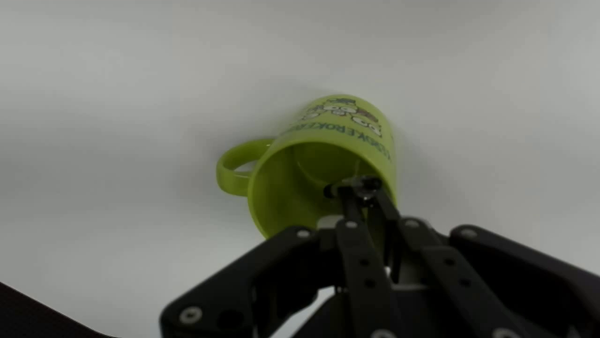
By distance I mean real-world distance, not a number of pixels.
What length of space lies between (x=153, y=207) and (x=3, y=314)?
0.388m

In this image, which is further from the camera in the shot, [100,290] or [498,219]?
[100,290]

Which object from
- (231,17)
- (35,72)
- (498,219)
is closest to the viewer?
(231,17)

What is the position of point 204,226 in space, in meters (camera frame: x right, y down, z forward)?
(-0.100, 0.058, 0.355)

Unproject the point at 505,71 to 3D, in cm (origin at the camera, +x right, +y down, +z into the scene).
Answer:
(13.7, -6.6, 23.1)

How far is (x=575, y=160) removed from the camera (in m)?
0.246

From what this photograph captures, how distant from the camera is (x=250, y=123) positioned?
289mm

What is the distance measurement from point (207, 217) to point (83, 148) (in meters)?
0.141

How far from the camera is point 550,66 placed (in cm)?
22.4

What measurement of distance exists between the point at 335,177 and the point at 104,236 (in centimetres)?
28.9

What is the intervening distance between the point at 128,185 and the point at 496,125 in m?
0.337

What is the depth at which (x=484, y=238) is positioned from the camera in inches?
4.59

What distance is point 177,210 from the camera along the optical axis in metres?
0.352

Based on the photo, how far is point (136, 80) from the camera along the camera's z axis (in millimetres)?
295

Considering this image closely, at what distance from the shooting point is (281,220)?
8.73 inches

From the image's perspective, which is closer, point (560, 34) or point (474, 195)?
point (560, 34)

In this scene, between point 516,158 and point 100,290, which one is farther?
point 100,290

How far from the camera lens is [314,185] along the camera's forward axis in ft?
0.911

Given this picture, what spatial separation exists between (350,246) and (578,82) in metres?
0.218

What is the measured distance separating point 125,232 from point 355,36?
0.320m

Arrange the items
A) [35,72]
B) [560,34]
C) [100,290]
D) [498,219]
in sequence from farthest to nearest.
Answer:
[100,290] > [35,72] > [498,219] > [560,34]

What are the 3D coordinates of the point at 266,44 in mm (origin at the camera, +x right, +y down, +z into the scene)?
(-26, -94, 257)

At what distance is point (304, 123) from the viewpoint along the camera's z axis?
0.204 meters
